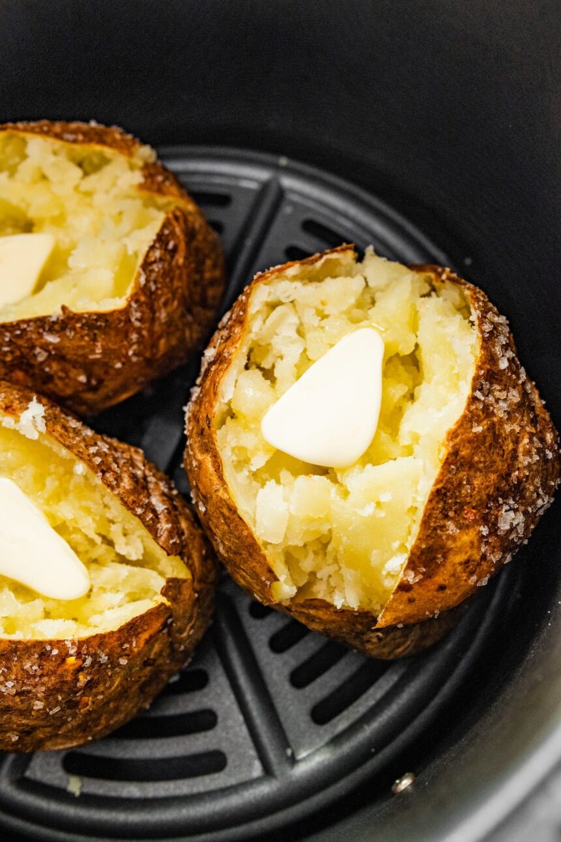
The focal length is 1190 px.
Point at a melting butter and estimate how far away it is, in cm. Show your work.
Position in the image: (331, 405)
Opposite edges: (294, 455), (380, 336)
Apparent span = sqrt((380 - 294)**2 + (455 - 336)**2) = 147 px
Physical span ~ 2.8 cm
Distance = focal length * physical span / apparent span = 1190 * 2.8 / 147 = 22.7 cm
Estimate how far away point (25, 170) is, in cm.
26.1
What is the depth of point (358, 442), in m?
0.23
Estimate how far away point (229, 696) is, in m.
0.28
